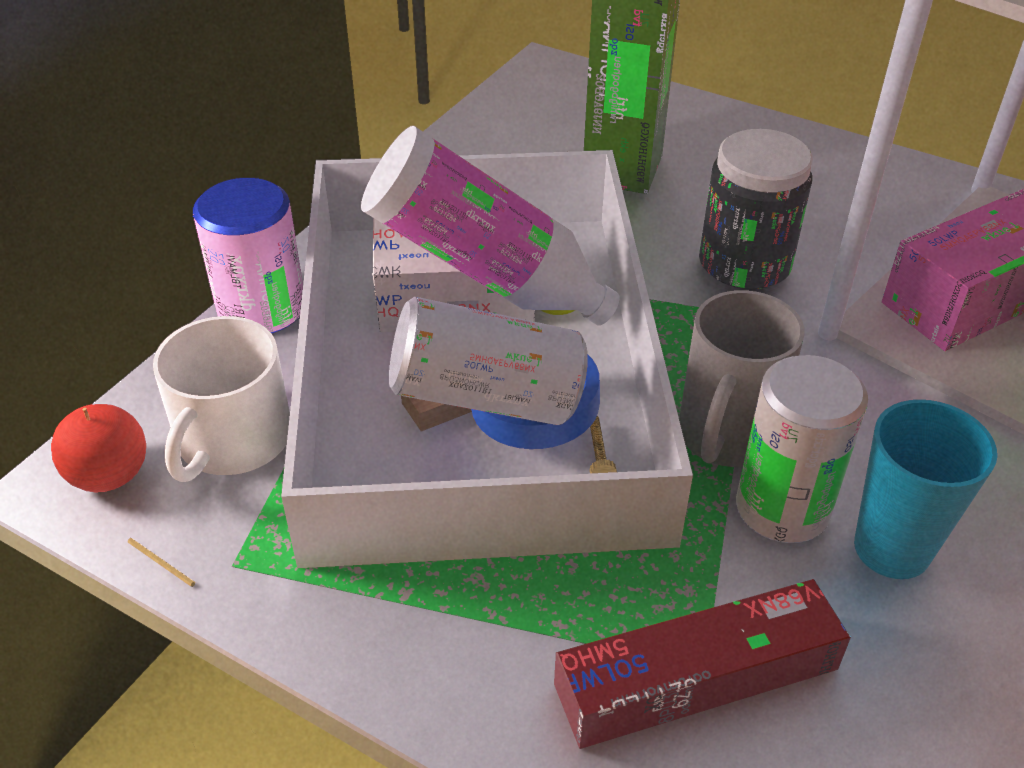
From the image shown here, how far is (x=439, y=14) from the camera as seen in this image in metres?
3.002

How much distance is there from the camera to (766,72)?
9.120 ft

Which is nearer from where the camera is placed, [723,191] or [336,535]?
[336,535]

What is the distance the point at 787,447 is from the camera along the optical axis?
69.3 cm

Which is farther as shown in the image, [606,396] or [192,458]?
[606,396]

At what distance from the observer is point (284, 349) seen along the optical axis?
89.7 centimetres

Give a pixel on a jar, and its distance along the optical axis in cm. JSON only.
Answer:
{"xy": [755, 208], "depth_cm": 89.0}

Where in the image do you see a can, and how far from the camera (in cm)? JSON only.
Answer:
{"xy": [487, 362], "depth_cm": 70.7}

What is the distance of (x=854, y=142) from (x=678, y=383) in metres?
0.416

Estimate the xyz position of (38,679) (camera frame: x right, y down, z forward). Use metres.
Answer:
(-0.584, 0.364, 1.357)

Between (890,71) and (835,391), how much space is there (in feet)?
0.749

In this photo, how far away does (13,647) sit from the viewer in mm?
1296

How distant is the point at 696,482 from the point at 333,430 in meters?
0.272

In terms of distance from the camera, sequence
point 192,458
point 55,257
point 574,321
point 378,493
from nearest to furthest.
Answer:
1. point 378,493
2. point 192,458
3. point 574,321
4. point 55,257

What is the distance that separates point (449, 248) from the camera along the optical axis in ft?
2.551

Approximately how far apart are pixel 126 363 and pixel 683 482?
2.671 feet

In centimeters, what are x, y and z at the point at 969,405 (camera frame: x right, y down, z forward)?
(35.4, 1.7, 85.2)

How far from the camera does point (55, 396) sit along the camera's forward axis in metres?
1.208

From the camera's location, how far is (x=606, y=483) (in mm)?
701
